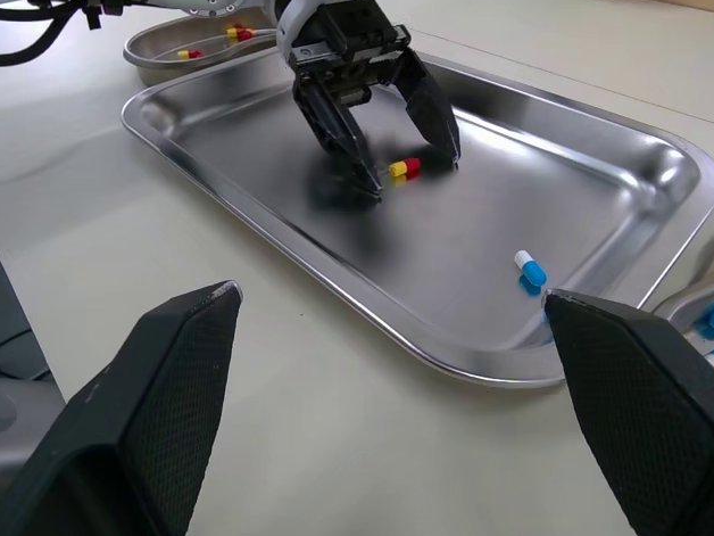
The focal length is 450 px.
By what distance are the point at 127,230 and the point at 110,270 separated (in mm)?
30

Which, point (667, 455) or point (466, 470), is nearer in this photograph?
point (667, 455)

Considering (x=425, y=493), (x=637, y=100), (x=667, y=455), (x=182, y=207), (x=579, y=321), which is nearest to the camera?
(x=667, y=455)

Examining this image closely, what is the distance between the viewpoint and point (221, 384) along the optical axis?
0.291 ft

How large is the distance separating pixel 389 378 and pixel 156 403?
0.379 ft

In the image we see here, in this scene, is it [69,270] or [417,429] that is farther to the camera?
[69,270]

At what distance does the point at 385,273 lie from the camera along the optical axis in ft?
0.662

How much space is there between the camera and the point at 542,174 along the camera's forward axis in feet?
0.848

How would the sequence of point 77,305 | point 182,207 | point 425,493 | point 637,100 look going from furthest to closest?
point 637,100
point 182,207
point 77,305
point 425,493

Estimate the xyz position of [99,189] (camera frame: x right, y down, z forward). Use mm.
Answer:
(-154, -47, 265)

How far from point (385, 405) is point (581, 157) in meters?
0.201

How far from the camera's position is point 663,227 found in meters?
0.188

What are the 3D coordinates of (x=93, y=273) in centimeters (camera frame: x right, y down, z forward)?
(-12.7, 0.3, 21.3)

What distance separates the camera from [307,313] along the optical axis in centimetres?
19.0

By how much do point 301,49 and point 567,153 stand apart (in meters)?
0.169

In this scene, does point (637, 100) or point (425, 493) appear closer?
point (425, 493)

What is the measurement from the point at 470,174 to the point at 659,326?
19.9 cm

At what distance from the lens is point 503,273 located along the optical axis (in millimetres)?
204

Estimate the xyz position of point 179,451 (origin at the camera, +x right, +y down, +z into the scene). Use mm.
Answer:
(-27, 28, 67)

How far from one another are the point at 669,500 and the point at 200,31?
19.11 inches

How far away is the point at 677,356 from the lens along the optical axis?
6.6 cm

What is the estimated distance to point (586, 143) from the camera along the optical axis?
0.861 ft

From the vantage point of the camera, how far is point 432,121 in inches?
10.70
